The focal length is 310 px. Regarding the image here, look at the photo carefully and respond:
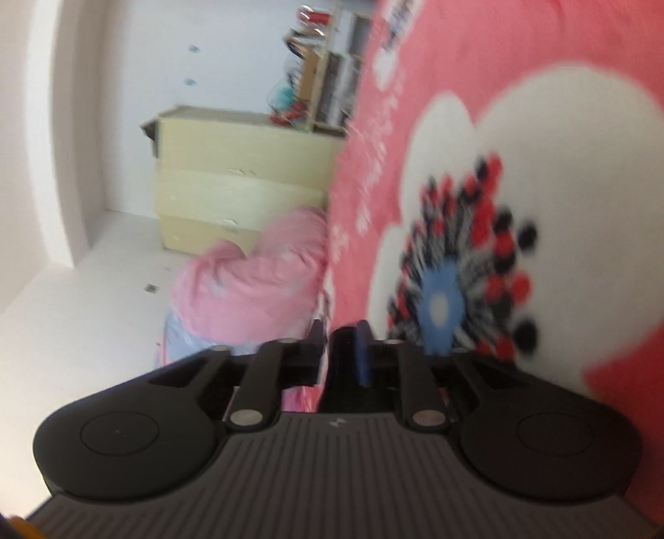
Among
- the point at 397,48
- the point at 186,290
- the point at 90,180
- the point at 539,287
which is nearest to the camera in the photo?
the point at 539,287

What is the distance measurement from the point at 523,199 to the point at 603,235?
3.7 cm

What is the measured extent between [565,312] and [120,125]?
299.6cm

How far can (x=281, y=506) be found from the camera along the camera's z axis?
0.110 ft

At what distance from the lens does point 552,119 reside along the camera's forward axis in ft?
0.237

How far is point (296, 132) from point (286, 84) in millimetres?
486

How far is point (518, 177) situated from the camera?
9.1 centimetres

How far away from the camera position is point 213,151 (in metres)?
1.805

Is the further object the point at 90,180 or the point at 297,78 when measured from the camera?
the point at 90,180

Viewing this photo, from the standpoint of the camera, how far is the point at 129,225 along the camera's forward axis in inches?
93.24

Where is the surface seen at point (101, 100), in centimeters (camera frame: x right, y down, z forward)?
(-208.3, -138.0, 187.4)

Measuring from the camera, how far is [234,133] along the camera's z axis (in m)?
1.749

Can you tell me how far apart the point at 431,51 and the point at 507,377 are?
0.223 metres

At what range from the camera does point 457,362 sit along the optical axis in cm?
8.1

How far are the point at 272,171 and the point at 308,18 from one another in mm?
998

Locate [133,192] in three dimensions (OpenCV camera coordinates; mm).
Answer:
(-1894, -595, 2381)

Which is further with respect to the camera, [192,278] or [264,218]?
[264,218]

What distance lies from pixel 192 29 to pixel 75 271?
2046 mm

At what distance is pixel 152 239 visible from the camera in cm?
229.4

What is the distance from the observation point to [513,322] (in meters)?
0.084

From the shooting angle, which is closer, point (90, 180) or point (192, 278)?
point (192, 278)

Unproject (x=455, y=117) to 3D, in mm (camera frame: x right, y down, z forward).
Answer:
(62, -73, 144)

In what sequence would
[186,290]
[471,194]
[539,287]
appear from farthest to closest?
[186,290], [471,194], [539,287]
